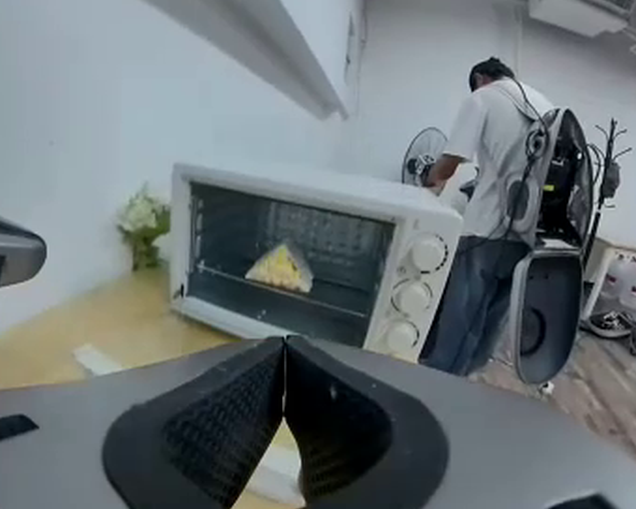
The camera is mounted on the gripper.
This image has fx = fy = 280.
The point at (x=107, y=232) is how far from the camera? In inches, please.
Around 18.7 inches

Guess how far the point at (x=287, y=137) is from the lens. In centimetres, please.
Around 144.3 centimetres

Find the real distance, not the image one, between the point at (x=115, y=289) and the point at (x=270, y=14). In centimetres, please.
Around 89.1 centimetres

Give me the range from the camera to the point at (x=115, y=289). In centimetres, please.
Around 49.7 centimetres

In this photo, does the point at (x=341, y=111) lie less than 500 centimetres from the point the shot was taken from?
Yes

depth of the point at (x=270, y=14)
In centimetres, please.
Around 67.4 centimetres

